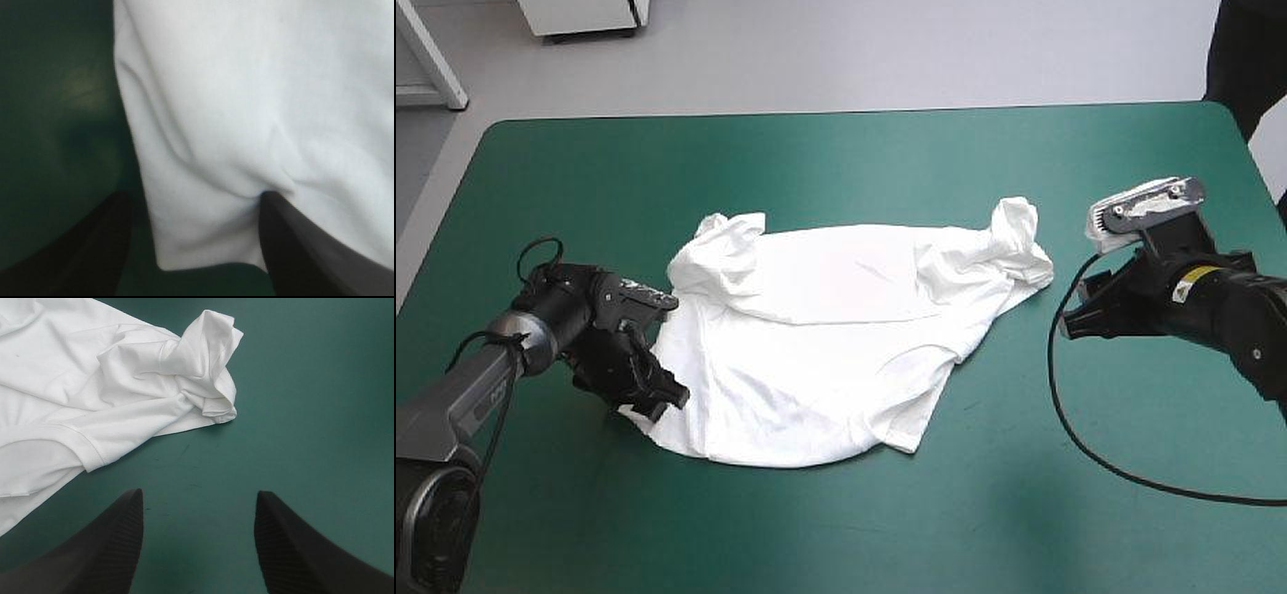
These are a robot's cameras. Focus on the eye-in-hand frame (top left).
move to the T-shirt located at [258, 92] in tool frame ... Right by 2 centimetres, up by 5 centimetres and forward by 0 centimetres.
